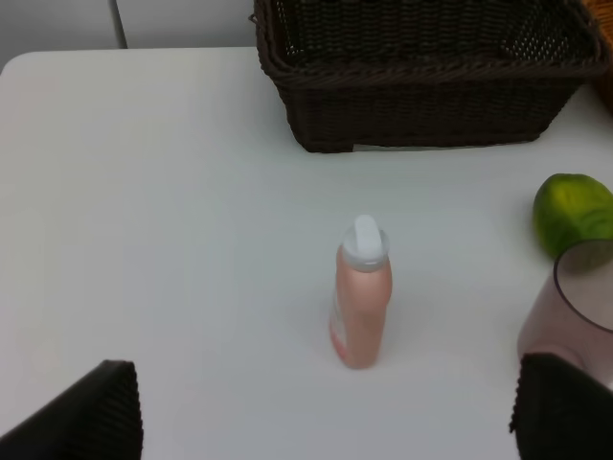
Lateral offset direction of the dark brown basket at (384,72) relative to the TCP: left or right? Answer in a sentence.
With respect to the fingers, the dark brown basket at (384,72) is located on the right.
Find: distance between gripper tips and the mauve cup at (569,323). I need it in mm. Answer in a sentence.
From the end effector fingertips to the mauve cup at (569,323) it is 255 millimeters.
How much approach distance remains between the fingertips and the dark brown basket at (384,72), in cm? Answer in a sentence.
The fingertips would draw even with the dark brown basket at (384,72) after a forward move of 36 centimeters.
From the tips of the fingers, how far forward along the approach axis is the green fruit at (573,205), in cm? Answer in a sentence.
Measured along the approach axis, the fingertips are short of the green fruit at (573,205) by 31 centimeters.
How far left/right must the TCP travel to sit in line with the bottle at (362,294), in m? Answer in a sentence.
The lateral offset of the bottle at (362,294) from the gripper fingertips is 0.03 meters right.
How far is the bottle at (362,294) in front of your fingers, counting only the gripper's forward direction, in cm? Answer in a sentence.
Counting only the direction the gripper points, the bottle at (362,294) is ahead of the jaw tips by 20 centimeters.
